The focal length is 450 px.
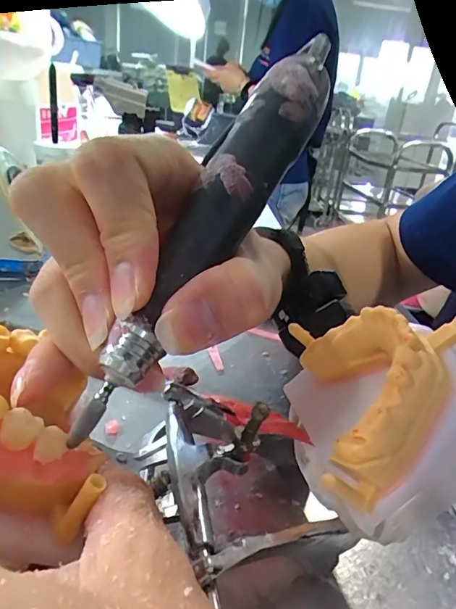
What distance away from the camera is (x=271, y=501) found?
7.60 inches

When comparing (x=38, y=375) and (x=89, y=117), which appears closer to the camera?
(x=38, y=375)

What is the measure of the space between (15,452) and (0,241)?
288mm

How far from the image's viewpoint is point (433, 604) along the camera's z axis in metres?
0.163

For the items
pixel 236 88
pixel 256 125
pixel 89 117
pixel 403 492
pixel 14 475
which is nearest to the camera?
pixel 14 475

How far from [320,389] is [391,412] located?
5.2 centimetres

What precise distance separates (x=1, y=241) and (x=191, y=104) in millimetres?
1334

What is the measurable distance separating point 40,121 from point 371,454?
29.50 inches

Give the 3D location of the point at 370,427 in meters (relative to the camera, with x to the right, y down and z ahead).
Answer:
(0.044, 0.038, 0.140)

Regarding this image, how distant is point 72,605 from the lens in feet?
0.229

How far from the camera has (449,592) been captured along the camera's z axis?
0.551ft

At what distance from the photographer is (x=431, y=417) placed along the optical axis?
0.143 m

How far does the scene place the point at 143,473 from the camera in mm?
170

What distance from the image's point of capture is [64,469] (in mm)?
120

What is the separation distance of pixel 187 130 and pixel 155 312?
1.586 meters

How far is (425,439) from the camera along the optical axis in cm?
14.2

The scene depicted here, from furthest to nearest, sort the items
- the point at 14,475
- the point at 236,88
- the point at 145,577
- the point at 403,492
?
the point at 236,88 > the point at 403,492 > the point at 14,475 > the point at 145,577

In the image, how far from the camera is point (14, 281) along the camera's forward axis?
37.2 cm

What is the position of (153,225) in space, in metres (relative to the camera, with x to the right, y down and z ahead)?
(-0.021, -0.022, 0.129)

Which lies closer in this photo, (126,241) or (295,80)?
(126,241)

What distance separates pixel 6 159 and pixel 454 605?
411 mm

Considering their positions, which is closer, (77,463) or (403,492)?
(77,463)

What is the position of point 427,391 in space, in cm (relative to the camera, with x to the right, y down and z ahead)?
(6.3, 2.8, 14.4)
